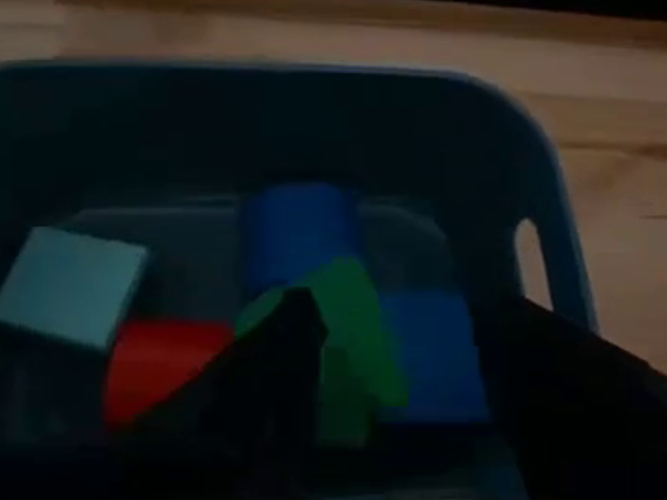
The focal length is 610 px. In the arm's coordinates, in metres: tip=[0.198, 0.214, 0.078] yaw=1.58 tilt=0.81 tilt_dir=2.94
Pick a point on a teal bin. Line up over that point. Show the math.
Teal bin: pixel (218, 81)
Going straight down, the gripper lands at: (331, 387)
Error right in the picture ≈ -0.039 m
Error up in the picture ≈ 0.065 m
Picture right, in the arm's axes = (cos(yaw), sin(yaw)) = (cos(1.58), sin(1.58)) = (-0.009, 1.000)
Picture up, in the arm's axes = (-sin(yaw), cos(yaw)) = (-1.000, -0.009)
Move = error right × picture right + error up × picture up = -0.039 × (-0.009, 1.000) + 0.065 × (-1.000, -0.009) = (-0.065, -0.040) m
Goal = tip + move = (0.198, 0.214) + (-0.065, -0.040) = (0.133, 0.174) m
Length of the move = √((-0.065)² + (-0.040)²) = 0.076 m
Already lined up (within 0.02 m)? 0.076 ≥ 0.02, so no
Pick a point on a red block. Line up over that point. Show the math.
Red block: pixel (156, 364)
Going straight down, the gripper lands at: (331, 387)
Error right in the picture ≈ -0.049 m
Error up in the picture ≈ 0.001 m
Picture right, in the arm's axes = (cos(yaw), sin(yaw)) = (cos(1.58), sin(1.58)) = (-0.009, 1.000)
Picture up, in the arm's axes = (-sin(yaw), cos(yaw)) = (-1.000, -0.009)
Move = error right × picture right + error up × picture up = -0.049 × (-0.009, 1.000) + 0.001 × (-1.000, -0.009) = (-0.001, -0.049) m
Goal = tip + move = (0.198, 0.214) + (-0.001, -0.049) = (0.197, 0.165) m
Length of the move = √((-0.001)² + (-0.049)²) = 0.049 m
Already lined up (within 0.02 m)? 0.049 ≥ 0.02, so no
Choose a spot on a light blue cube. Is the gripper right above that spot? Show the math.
Light blue cube: pixel (70, 289)
Going straight down, the gripper lands at: (331, 387)
Error right in the picture ≈ -0.075 m
Error up in the picture ≈ 0.021 m
Picture right, in the arm's axes = (cos(yaw), sin(yaw)) = (cos(1.58), sin(1.58)) = (-0.009, 1.000)
Picture up, in the arm's axes = (-sin(yaw), cos(yaw)) = (-1.000, -0.009)
Move = error right × picture right + error up × picture up = -0.075 × (-0.009, 1.000) + 0.021 × (-1.000, -0.009) = (-0.020, -0.075) m
Goal = tip + move = (0.198, 0.214) + (-0.020, -0.075) = (0.178, 0.139) m
Length of the move = √((-0.020)² + (-0.075)²) = 0.078 m
Lined up (within 0.02 m)? 0.078 ≥ 0.02, so no
